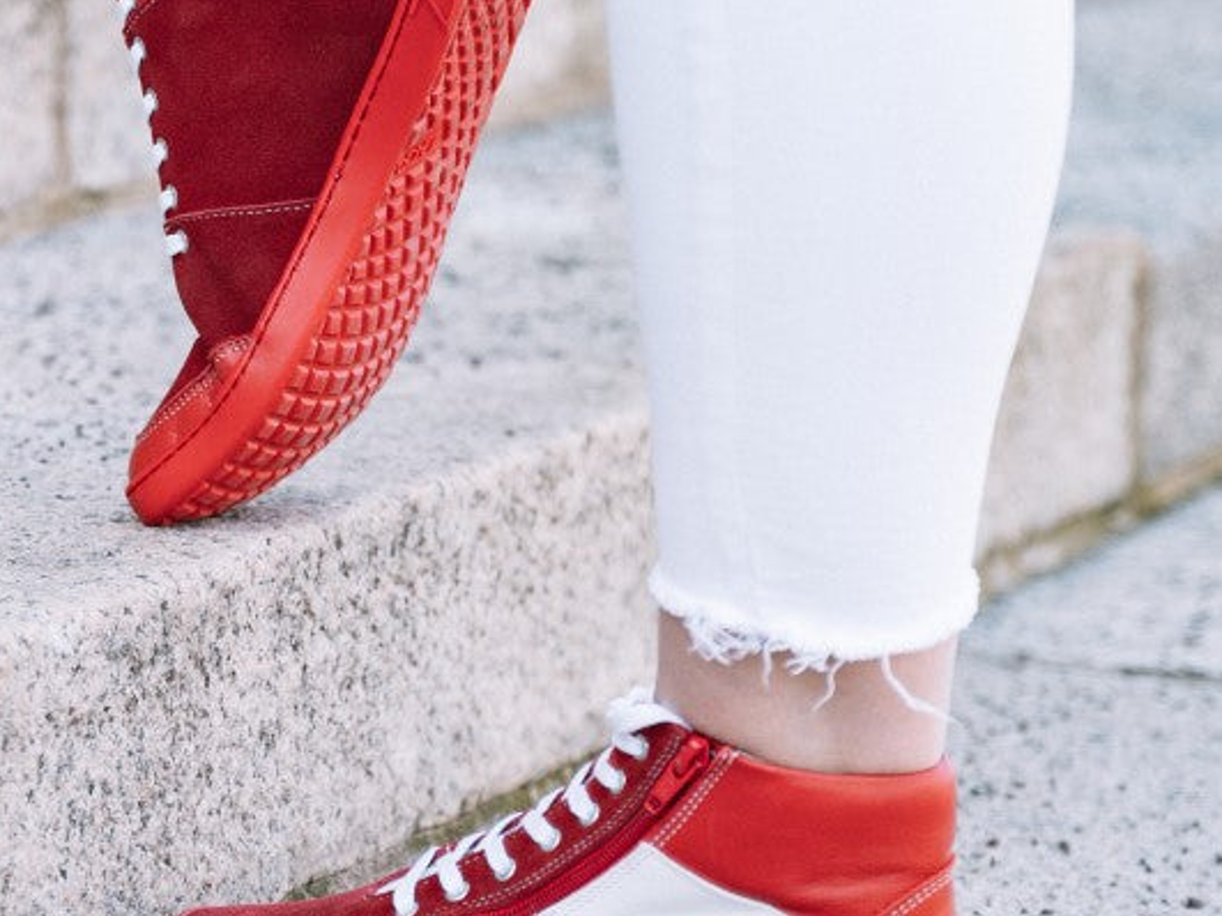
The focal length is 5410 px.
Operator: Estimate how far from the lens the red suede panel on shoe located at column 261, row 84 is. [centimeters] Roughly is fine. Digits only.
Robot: 174
